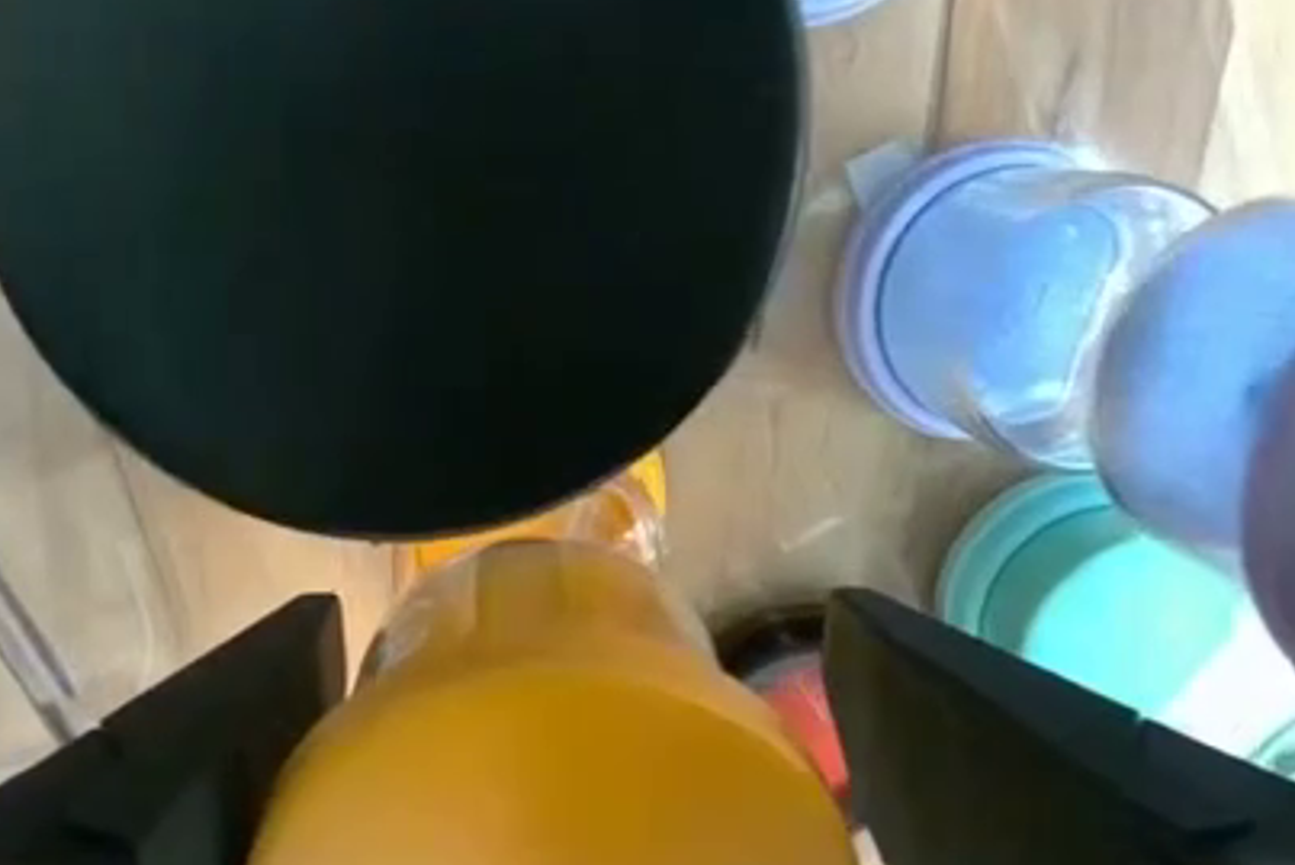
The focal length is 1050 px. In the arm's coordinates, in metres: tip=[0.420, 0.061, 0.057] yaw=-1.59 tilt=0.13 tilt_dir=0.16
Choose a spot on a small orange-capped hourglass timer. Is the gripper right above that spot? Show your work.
Small orange-capped hourglass timer: pixel (551, 837)
Where the gripper would land: (604, 629)
Error right in the image ≈ -0.006 m
Error up in the image ≈ 0.005 m, after correcting for the viewing angle (in raw pixels, the point is below the landing spot)
Image right, in the arm's axes = (cos(yaw), sin(yaw)) = (cos(-1.59), sin(-1.59)) = (-0.019, -1.000)
Image up, in the arm's axes = (-sin(yaw), cos(yaw)) = (1.000, -0.019)
Move = error right · image right + error up · image up = -0.006 · (-0.019, -1.000) + 0.005 · (1.000, -0.019) = (0.005, 0.006) m
Goal = tip + move = (0.420, 0.061) + (0.005, 0.006) = (0.425, 0.067) m
Length of the move = √(0.005² + 0.006²) = 0.008 m
Lined up (within 0.02 m)? 0.008 < 0.02, so yes
